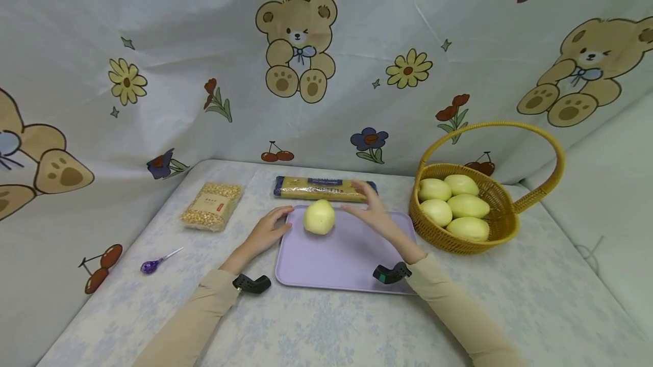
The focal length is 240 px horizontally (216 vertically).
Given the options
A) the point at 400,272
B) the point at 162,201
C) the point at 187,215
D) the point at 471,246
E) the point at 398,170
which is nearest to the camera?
the point at 400,272

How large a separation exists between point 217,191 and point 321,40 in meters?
0.446

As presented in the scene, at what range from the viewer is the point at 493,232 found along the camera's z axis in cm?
56.7

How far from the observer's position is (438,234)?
1.648 ft

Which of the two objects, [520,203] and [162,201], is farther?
[162,201]

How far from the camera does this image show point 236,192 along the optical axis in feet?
1.961

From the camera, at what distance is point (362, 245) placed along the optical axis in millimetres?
533

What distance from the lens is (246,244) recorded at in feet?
1.593

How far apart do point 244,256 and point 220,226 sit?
4.51 inches

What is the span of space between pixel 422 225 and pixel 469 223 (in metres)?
0.096

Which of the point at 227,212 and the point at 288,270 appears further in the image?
the point at 227,212

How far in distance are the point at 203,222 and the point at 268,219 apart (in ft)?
0.472

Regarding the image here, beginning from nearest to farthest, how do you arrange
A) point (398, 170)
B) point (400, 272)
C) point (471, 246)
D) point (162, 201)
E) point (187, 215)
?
point (400, 272) < point (471, 246) < point (187, 215) < point (162, 201) < point (398, 170)

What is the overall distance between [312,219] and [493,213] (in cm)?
45.3

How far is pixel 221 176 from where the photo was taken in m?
0.696

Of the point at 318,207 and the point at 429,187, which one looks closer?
the point at 318,207

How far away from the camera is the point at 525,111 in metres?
0.588

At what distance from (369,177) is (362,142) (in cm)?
11.6

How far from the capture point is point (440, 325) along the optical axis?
42.6 cm

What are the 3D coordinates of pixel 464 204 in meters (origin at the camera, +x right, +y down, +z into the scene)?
(0.333, 0.054, 0.566)

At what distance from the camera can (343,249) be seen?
524 mm

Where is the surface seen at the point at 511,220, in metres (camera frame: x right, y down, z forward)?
(0.416, 0.091, 0.531)

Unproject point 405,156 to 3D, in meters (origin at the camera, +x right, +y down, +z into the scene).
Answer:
(0.236, -0.088, 0.694)
